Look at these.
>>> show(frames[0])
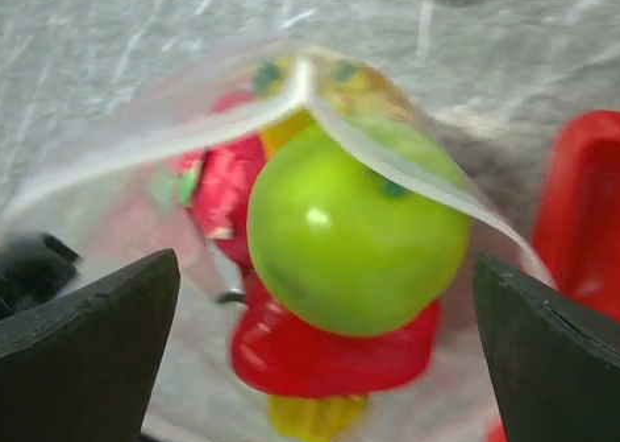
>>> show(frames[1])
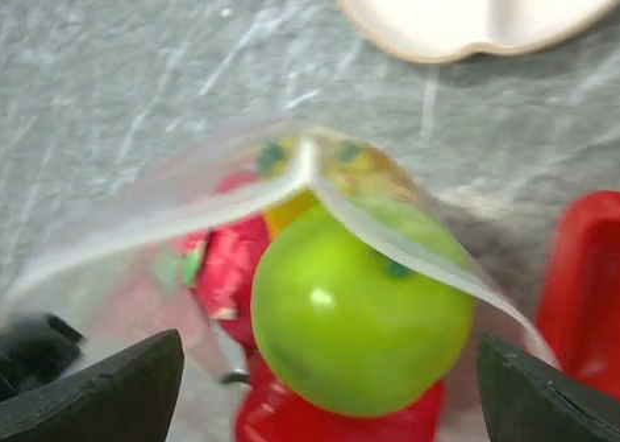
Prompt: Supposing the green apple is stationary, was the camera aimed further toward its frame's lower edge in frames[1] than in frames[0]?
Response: no

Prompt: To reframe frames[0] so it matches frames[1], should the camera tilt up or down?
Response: up

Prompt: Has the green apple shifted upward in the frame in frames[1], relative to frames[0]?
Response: no

